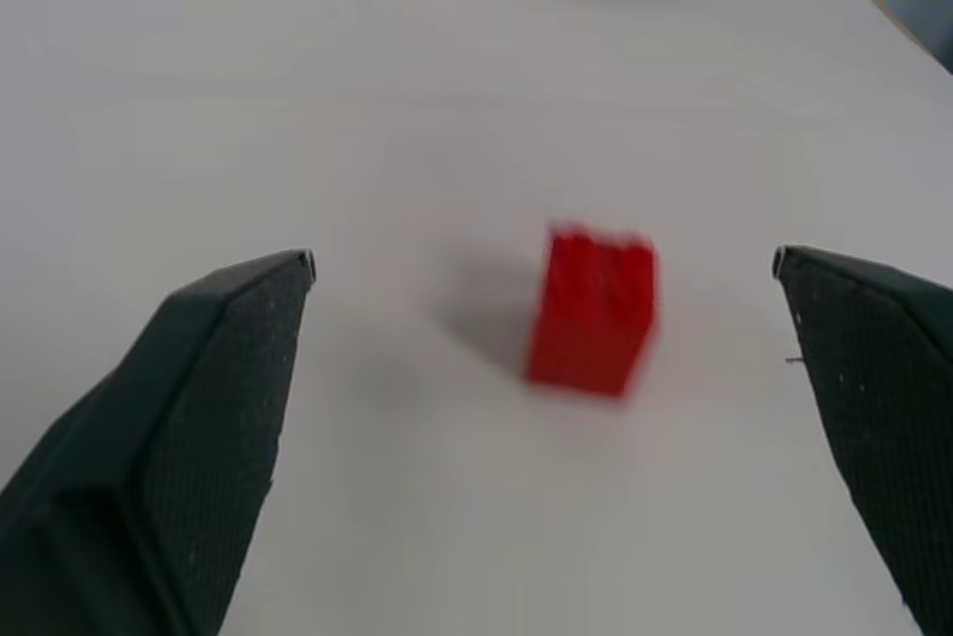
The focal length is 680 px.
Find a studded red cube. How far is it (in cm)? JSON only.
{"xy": [593, 309], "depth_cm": 18.2}
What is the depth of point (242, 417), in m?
0.076
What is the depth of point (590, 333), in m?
0.184
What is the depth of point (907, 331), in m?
0.072
